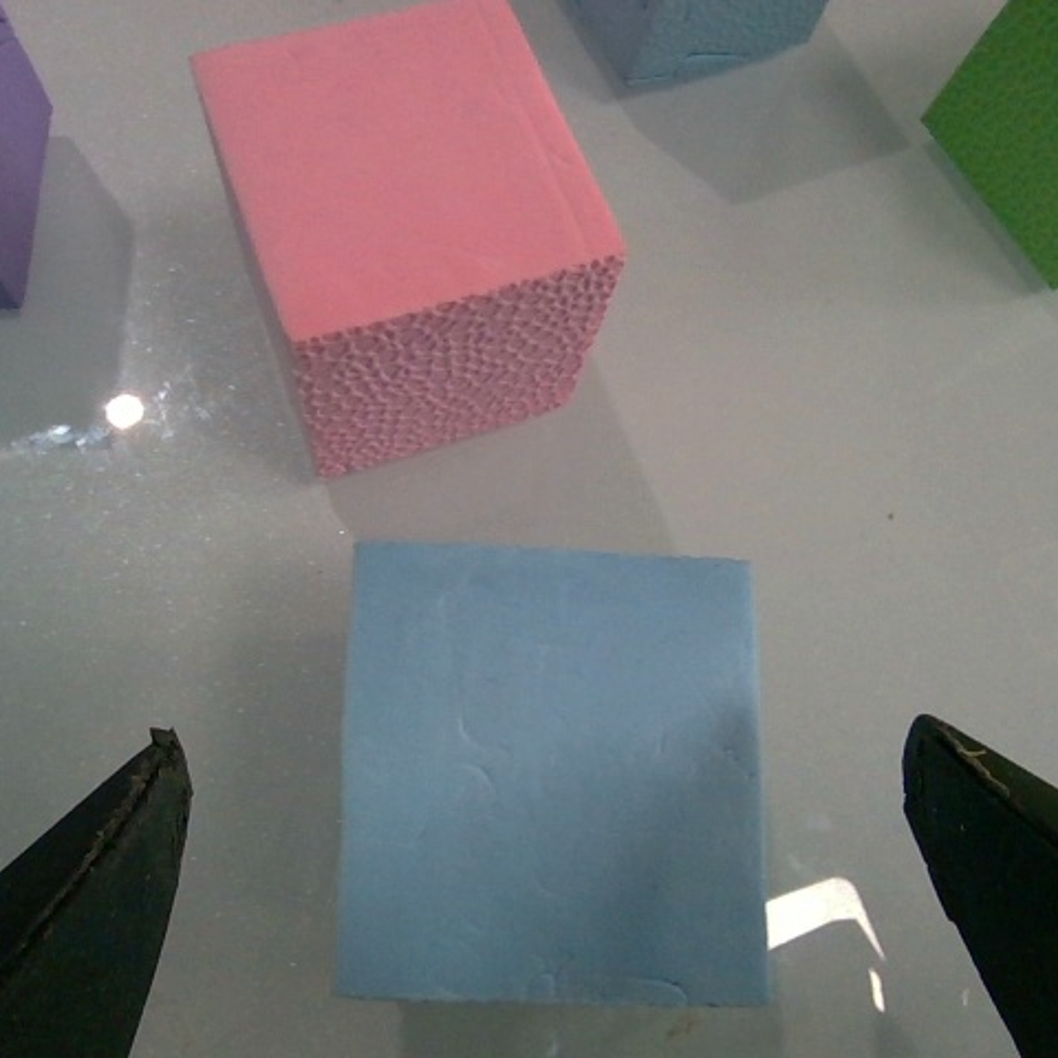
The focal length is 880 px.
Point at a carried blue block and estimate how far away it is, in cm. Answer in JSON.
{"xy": [651, 38], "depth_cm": 22.0}
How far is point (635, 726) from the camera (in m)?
0.120
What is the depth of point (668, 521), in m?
0.201
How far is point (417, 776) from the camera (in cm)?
11.6
